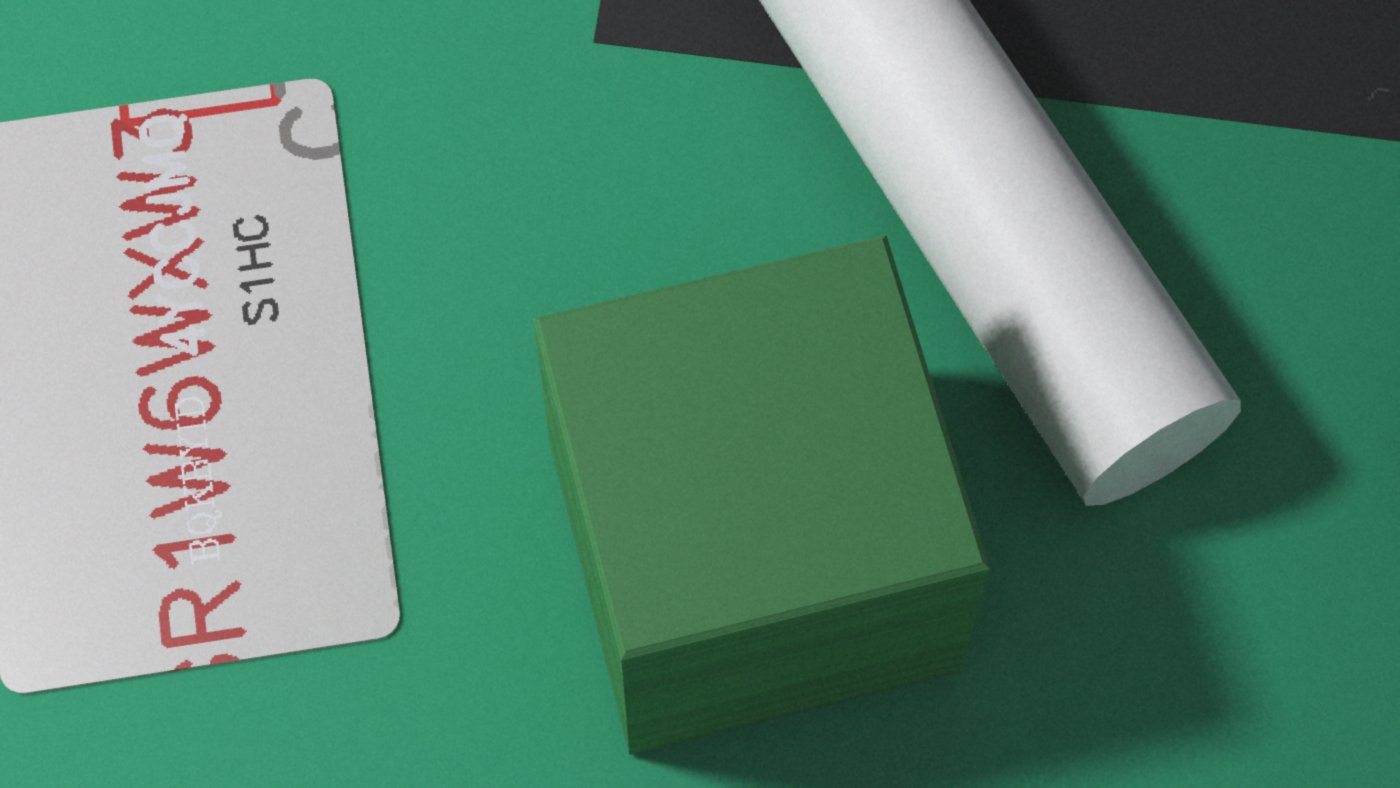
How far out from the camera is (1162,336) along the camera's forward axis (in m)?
0.39

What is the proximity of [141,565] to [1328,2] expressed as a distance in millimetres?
190

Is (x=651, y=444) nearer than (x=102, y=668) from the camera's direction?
Yes

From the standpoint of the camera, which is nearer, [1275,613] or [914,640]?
[914,640]

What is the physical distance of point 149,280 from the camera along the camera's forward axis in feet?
1.36

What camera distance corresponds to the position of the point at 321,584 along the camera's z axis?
396 mm

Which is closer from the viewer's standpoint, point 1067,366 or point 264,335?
point 1067,366

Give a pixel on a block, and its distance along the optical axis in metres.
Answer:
(760, 492), 0.354 metres

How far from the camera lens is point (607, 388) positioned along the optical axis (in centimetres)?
35.9

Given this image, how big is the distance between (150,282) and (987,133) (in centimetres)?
12.0

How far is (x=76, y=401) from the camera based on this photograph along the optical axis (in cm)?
40.6

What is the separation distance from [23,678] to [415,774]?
0.06m

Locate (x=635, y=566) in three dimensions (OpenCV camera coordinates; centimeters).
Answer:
(-0.8, 2.1, 35.0)

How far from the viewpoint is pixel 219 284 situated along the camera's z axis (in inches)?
16.26

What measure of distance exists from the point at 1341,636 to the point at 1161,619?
0.02 metres

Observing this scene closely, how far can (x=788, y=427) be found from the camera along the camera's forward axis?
1.171 ft

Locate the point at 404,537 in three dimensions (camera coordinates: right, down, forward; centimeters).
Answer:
(-4.1, 2.0, 40.0)

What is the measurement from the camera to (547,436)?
0.41 metres
